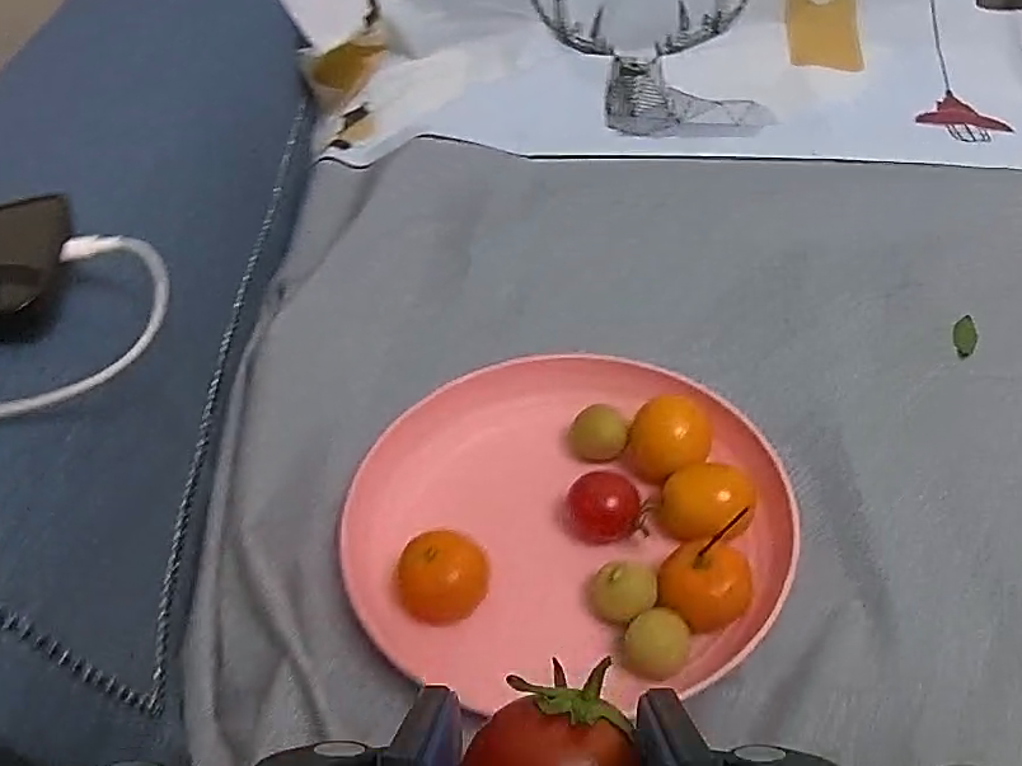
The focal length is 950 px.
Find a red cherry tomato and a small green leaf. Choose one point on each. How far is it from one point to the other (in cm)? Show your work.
Red cherry tomato: at (604, 507), depth ≈ 40.9 cm
Small green leaf: at (965, 335), depth ≈ 49.9 cm
Gap in the image plane ≈ 23.2 cm
Depth gap = 49.9 - 40.9 = 9.0 cm
Distance = √(gap in the image plane² + depth gap²) = √(23.2² + 9.0²) = 24.9 cm
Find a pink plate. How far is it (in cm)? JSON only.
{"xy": [425, 459], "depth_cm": 44.9}
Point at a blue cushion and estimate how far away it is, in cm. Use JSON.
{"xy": [50, 511], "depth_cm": 30.1}
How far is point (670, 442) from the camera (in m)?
0.42
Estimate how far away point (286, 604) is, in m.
0.38
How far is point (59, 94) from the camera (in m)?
0.44
